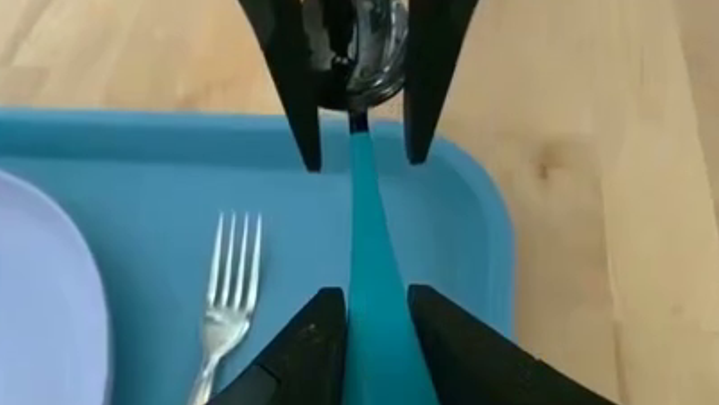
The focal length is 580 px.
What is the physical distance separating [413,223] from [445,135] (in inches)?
2.21

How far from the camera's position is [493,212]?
0.253m

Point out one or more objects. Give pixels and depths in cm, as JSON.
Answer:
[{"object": "fork", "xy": [221, 296], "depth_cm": 26.7}, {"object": "light-blue-handled spoon", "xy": [361, 233], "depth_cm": 11.4}]

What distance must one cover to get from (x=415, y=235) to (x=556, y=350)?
0.078 meters

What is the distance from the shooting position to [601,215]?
10.72 inches

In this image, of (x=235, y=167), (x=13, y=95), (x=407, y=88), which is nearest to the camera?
(x=407, y=88)

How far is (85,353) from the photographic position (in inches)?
9.75

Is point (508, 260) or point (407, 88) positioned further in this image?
point (508, 260)

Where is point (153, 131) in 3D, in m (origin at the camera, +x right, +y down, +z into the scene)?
(-0.109, -0.037, 0.301)

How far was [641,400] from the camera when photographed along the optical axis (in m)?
0.230

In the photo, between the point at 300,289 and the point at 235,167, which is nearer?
the point at 300,289

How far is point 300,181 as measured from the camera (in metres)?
0.296

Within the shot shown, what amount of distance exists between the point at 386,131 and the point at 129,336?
0.510 ft

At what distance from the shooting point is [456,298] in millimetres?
254

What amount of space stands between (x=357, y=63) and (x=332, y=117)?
0.133 metres

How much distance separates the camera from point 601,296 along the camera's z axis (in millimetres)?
253

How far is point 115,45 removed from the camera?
0.374 metres

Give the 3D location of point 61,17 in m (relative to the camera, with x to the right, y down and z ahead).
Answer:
(-0.209, -0.130, 0.396)
